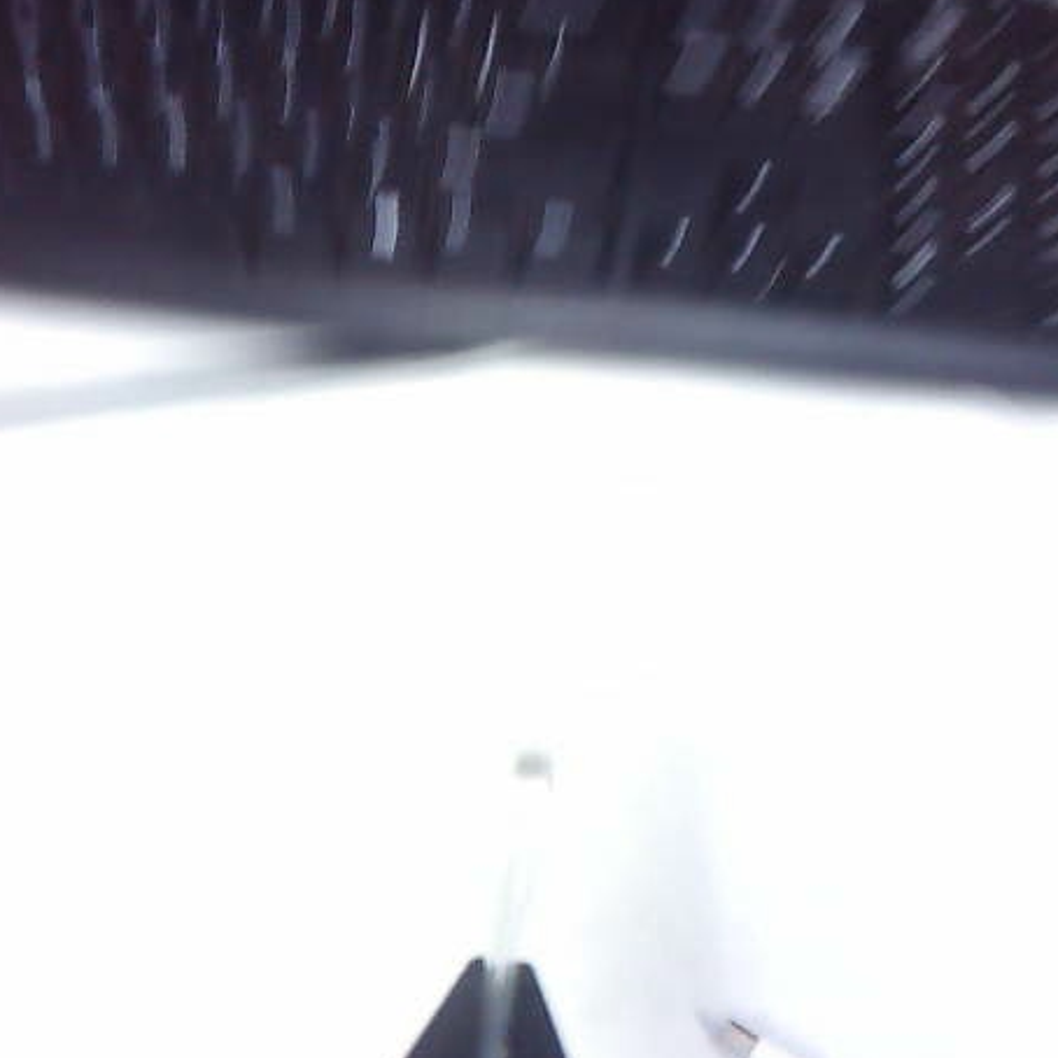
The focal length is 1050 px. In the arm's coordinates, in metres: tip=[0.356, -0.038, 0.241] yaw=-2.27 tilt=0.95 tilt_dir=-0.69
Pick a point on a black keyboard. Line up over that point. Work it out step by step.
Black keyboard: pixel (886, 182)
Spot straight below the gripper: (560, 1029)
Error right in the picture ≈ 0.079 m
Error up in the picture ≈ 0.201 m
Picture right, in the arm's axes = (cos(yaw), sin(yaw)) = (cos(-2.27), sin(-2.27)) = (-0.644, -0.765)
Picture up, in the arm's axes = (-sin(yaw), cos(yaw)) = (0.765, -0.644)
Move = error right * picture right + error up * picture up = 0.079 * (-0.644, -0.765) + 0.201 * (0.765, -0.644) = (0.103, -0.190) m
Goal = tip + move = (0.356, -0.038) + (0.103, -0.190) = (0.459, -0.228) m
Distance to move = sqrt(0.103^2 + (-0.190)^2) = 0.216 m
Lined up before the move (within 0.02 m)? 0.216 >= 0.02, so no
